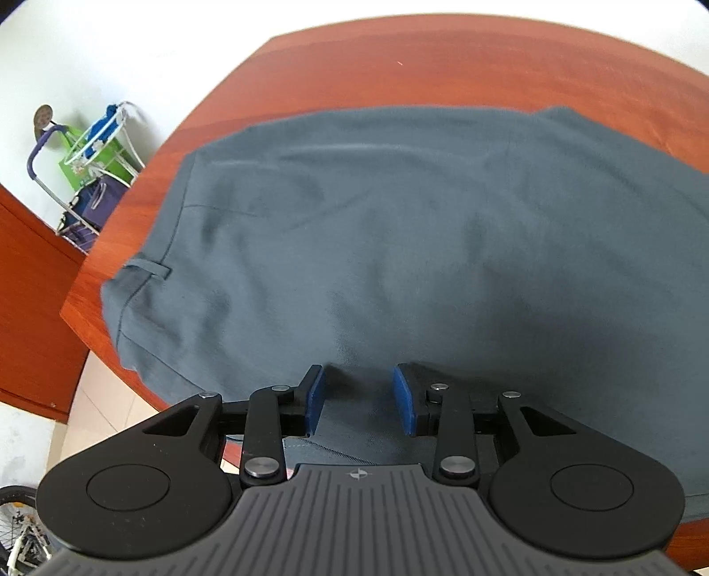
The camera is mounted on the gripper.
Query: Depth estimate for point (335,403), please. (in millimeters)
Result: Somewhere near 151 mm.
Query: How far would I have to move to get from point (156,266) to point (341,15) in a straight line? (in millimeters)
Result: ~606 mm
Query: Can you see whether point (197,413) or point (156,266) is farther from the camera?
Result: My answer is point (156,266).
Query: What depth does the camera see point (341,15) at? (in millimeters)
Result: It's roughly 492 mm from the lens.
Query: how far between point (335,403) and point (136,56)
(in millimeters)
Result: About 1233 mm, straight-line.
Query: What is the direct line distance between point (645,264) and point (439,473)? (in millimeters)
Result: That's roughly 172 mm.
